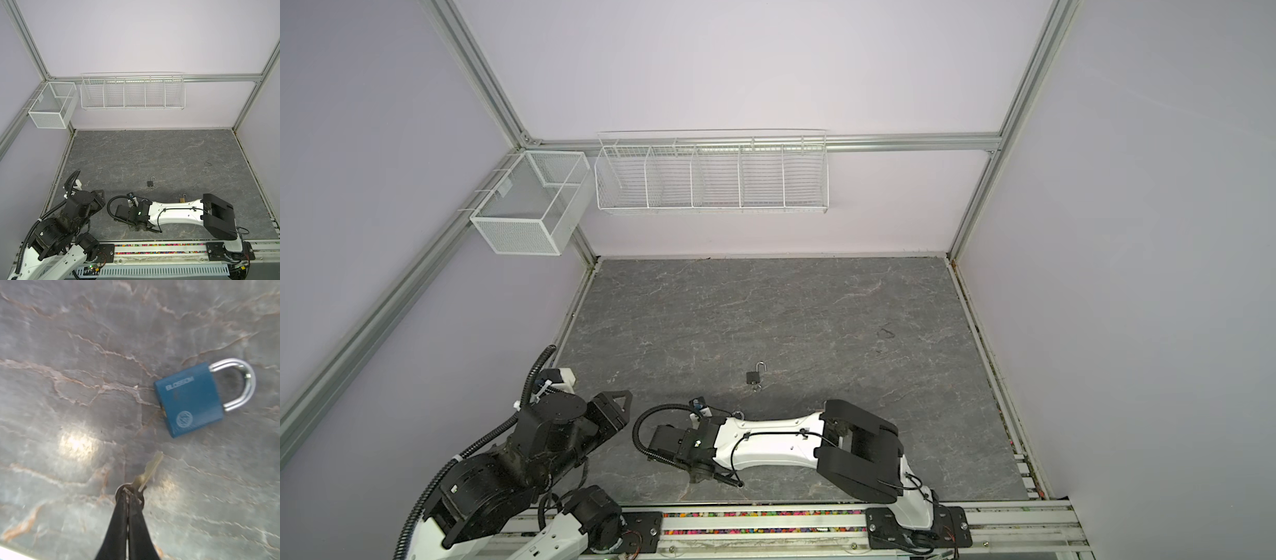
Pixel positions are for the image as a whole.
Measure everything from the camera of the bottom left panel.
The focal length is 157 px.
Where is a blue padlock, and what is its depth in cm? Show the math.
Location: (190, 401)
Edge pixels: (162, 410), (255, 375)
Apparent span = √((255 − 162)² + (410 − 375)²) = 99 px
True span ≈ 6.6 cm
Distance = focal length × true span / apparent span = 157 × 6.6 / 99 = 10.5 cm
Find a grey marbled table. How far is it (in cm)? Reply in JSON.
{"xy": [21, 377], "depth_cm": 11.1}
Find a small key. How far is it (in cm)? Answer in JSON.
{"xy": [151, 470], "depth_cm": 11.7}
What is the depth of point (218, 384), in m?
0.111
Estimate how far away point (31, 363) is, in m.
0.110
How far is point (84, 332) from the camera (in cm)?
10.7
